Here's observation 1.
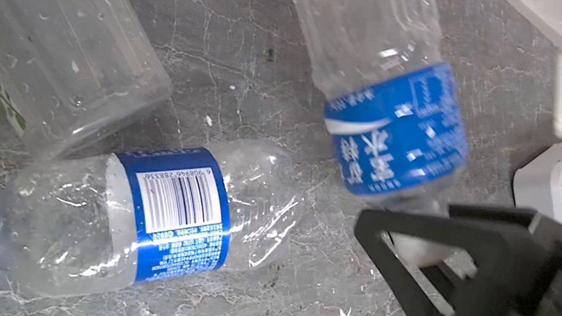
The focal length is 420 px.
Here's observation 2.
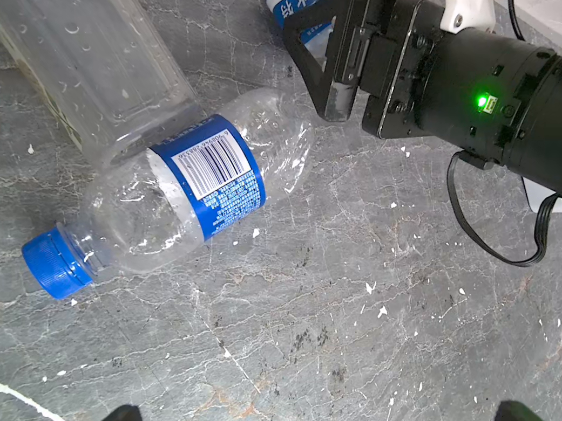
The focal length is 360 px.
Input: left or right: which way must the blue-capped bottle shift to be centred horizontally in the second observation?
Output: right
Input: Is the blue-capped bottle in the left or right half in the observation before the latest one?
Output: left
